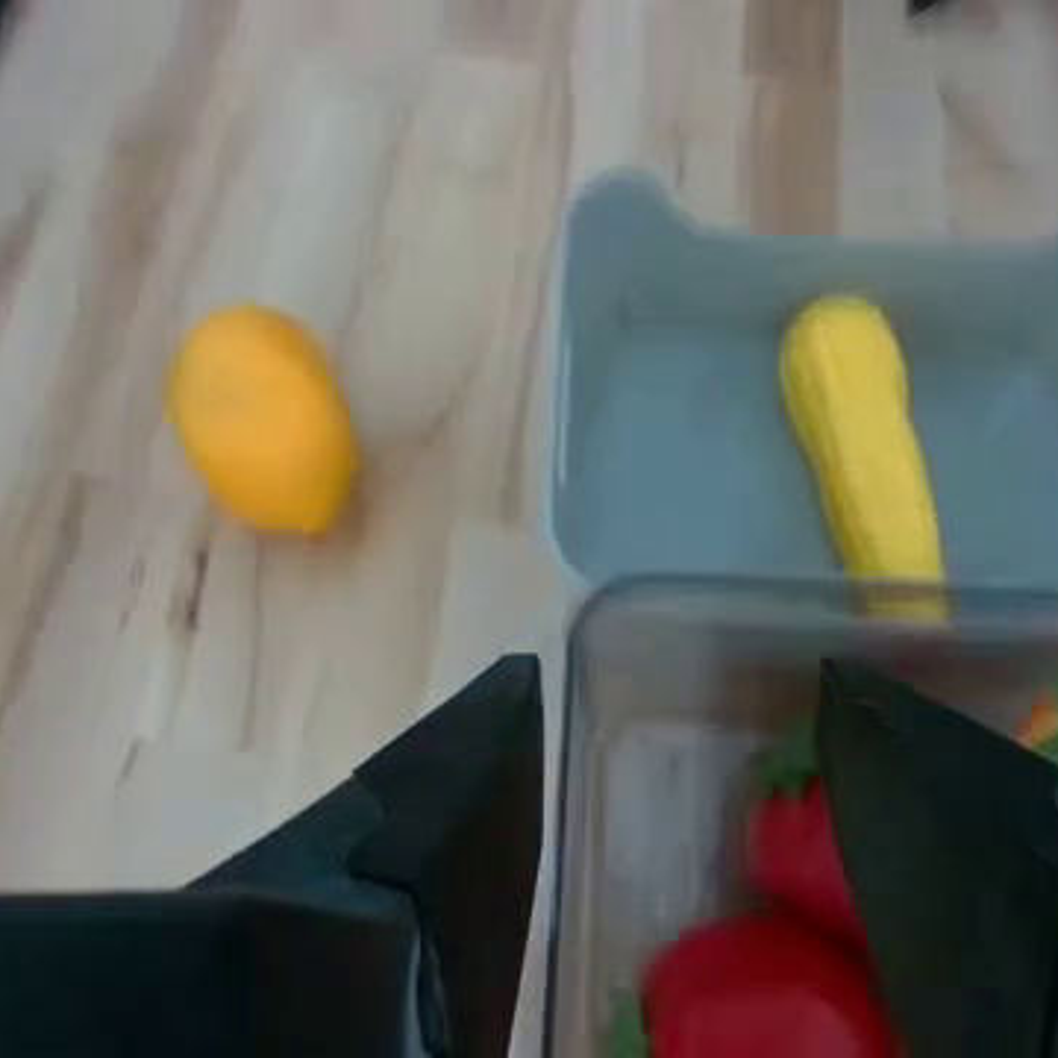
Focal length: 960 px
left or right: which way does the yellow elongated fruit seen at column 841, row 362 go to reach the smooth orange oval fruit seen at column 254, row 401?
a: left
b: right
a: left
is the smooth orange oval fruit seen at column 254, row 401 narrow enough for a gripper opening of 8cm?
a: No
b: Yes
b: Yes
